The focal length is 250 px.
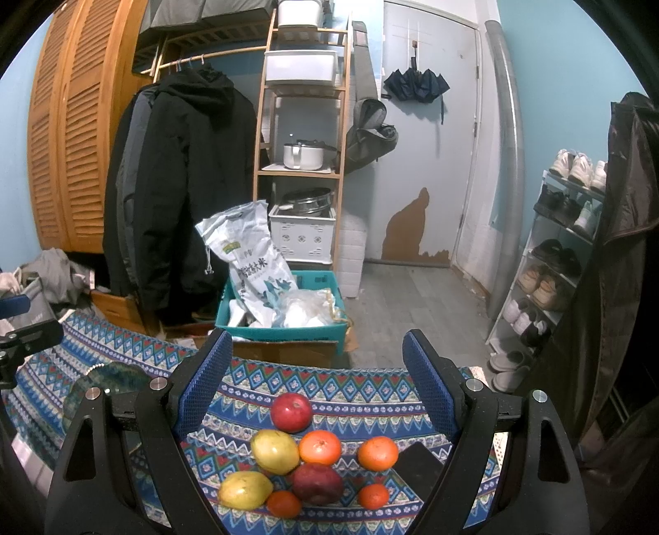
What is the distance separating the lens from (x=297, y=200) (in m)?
0.93

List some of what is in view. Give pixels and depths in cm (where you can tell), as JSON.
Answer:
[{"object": "patterned tablecloth", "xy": [363, 383], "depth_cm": 45.3}, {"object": "dark red apple", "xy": [318, 484], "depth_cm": 24.1}, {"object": "shoe rack", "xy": [556, 264]}, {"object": "wooden shelf", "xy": [300, 173], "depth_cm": 79.8}]

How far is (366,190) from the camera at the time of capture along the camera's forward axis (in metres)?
1.12

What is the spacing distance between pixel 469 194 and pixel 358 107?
48.63 inches

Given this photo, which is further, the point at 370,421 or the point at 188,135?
the point at 188,135

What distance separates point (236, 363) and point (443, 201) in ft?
5.46

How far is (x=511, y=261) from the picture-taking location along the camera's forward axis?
3.648 ft

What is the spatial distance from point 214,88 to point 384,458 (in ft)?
3.31

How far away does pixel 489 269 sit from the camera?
142.5 cm

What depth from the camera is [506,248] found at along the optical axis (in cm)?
113.5

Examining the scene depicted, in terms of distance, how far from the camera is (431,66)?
1.15 meters

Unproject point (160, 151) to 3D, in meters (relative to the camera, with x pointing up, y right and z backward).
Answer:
(0.323, -0.444, -0.559)

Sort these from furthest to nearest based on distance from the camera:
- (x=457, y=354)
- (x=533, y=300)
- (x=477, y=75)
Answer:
1. (x=477, y=75)
2. (x=457, y=354)
3. (x=533, y=300)

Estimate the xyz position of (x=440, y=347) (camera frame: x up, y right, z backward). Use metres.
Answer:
(-0.381, 0.576, -1.059)

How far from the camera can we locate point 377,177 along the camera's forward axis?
60.63 inches

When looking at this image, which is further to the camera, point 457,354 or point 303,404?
point 457,354

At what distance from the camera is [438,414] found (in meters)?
0.07

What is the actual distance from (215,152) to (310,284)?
0.54m
